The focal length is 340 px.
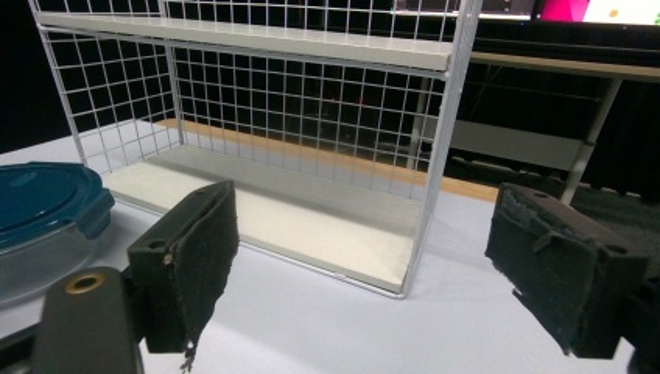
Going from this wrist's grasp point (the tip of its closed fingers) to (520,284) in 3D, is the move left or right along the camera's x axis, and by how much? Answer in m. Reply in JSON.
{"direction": "right", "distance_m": 0.037}

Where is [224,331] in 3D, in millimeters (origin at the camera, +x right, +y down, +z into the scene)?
(-79, 109, 255)

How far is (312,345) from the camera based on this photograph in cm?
24.8

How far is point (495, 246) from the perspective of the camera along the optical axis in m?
0.09

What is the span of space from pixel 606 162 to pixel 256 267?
2261mm

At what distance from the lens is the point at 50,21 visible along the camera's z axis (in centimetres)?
31.0

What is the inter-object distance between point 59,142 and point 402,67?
591 millimetres

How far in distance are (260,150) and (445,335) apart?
1.273 ft

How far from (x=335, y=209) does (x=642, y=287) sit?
33.4 cm

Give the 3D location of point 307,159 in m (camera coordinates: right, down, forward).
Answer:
(-0.034, -0.042, 0.526)

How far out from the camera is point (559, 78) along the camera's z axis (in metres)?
1.68

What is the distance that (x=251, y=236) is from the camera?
0.34 metres

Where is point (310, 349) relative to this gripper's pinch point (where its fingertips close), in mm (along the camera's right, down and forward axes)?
(-23, 112, 133)

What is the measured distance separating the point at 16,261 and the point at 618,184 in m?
2.48

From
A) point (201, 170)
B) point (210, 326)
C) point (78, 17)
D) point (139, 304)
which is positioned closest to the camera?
point (139, 304)

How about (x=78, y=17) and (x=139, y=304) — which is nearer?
(x=139, y=304)

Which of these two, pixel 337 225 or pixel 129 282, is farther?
pixel 337 225

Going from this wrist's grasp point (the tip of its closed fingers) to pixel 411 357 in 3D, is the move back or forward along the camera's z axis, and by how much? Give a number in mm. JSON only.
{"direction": "forward", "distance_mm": 131}

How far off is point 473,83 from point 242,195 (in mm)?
1770

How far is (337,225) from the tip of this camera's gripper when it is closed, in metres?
0.26

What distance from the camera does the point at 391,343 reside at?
254 mm

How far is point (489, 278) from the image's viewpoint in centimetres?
32.4

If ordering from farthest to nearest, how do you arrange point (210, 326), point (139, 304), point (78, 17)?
point (78, 17) → point (210, 326) → point (139, 304)

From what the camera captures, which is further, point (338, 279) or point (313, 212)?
point (313, 212)

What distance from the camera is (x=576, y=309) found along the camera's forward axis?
6.5cm

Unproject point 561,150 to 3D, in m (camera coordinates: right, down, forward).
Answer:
(1.063, -0.166, 1.541)

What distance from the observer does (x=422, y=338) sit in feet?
0.85
